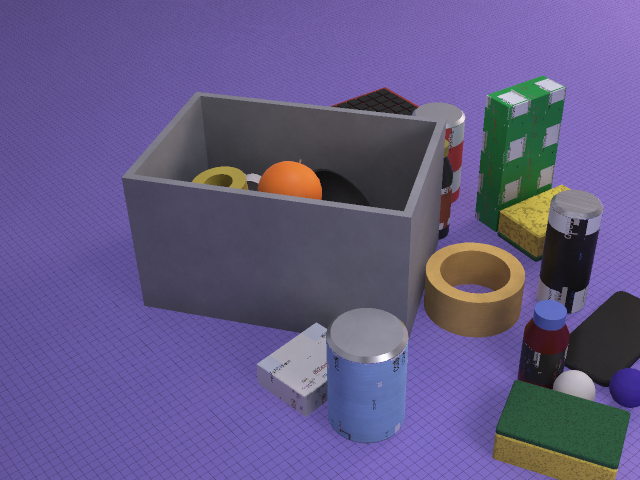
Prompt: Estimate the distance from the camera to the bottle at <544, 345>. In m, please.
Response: 0.853 metres.

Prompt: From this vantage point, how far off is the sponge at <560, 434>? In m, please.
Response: 0.795 metres.

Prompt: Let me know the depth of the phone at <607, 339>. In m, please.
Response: 0.942 metres.

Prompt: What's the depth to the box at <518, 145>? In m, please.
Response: 1.057 metres.

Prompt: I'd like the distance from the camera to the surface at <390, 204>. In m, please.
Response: 1.078 metres.

